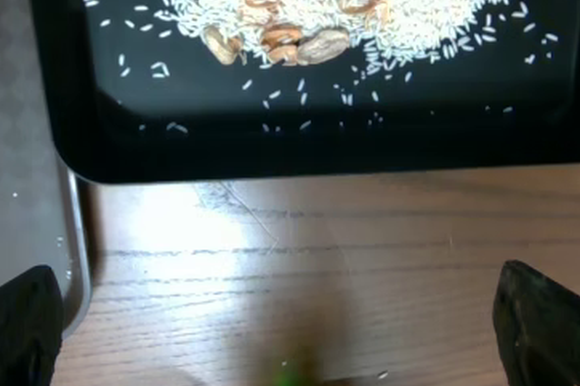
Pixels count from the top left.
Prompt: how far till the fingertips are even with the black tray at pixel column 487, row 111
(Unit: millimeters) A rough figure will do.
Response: 181 millimetres

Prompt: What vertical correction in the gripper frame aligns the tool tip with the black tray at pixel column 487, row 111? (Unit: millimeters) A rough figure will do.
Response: 39 millimetres down

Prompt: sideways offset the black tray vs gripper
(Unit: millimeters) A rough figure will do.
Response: 115 millimetres right

